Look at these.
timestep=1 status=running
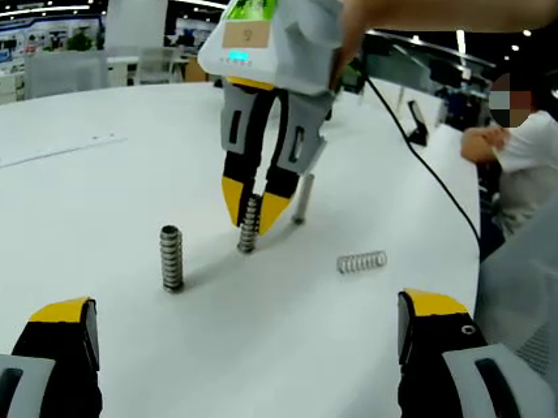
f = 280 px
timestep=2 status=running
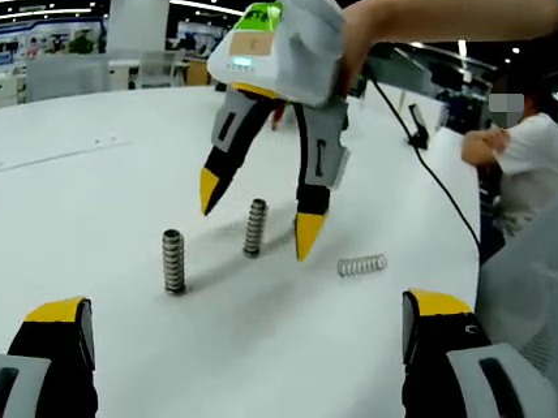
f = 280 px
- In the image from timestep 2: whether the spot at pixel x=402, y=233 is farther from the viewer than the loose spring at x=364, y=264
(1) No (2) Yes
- 2
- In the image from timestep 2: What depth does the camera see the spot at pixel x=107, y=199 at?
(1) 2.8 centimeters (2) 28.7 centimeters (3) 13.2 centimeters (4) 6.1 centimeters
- 2
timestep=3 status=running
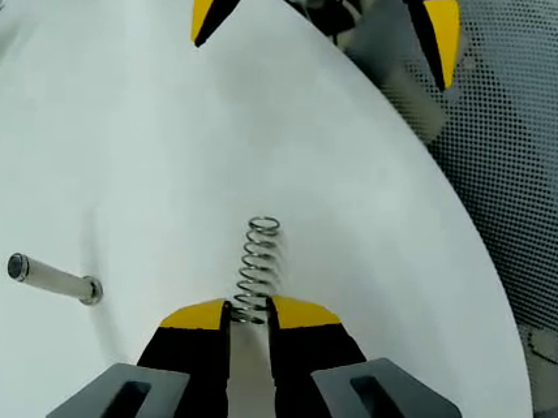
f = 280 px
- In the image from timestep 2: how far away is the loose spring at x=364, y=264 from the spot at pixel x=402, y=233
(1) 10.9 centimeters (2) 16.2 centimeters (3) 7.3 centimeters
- 1
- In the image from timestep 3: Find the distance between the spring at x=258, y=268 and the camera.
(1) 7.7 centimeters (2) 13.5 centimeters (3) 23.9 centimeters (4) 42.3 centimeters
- 2
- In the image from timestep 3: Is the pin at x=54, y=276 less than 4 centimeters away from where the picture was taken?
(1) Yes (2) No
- 2
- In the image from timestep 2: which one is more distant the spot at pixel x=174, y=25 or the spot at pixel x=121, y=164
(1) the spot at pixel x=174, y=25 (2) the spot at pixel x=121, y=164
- 1
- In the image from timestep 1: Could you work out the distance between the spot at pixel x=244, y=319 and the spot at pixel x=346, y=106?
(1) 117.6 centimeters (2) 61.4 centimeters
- 1
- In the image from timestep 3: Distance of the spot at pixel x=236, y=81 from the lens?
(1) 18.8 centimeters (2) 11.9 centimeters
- 1
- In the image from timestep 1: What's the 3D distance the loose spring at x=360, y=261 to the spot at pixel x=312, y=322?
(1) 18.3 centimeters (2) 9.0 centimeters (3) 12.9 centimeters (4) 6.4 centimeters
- 2
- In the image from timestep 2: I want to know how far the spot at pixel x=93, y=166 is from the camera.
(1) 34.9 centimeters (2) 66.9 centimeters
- 1
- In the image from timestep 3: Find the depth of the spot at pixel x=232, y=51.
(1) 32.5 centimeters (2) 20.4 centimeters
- 2
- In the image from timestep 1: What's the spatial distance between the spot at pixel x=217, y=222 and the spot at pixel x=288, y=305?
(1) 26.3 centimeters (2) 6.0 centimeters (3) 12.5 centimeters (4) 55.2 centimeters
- 3
